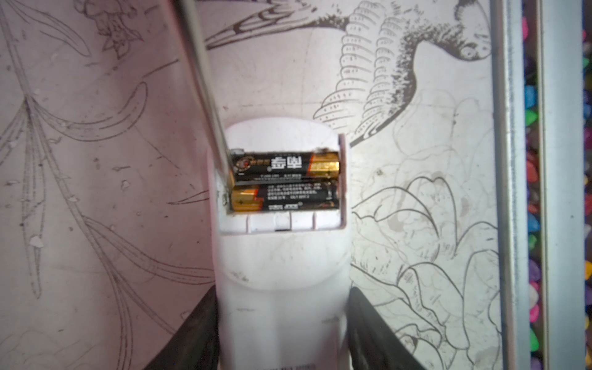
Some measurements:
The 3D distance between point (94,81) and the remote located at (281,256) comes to 107 millimetres.
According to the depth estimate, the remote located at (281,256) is 81 millimetres from the camera.
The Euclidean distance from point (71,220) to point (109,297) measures 37 millimetres.
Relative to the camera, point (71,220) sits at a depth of 94 millimetres.
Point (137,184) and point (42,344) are 84 millimetres apart.
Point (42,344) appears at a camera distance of 97 millimetres.
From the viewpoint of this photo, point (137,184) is 94 millimetres away.
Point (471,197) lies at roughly 101 millimetres from the camera.
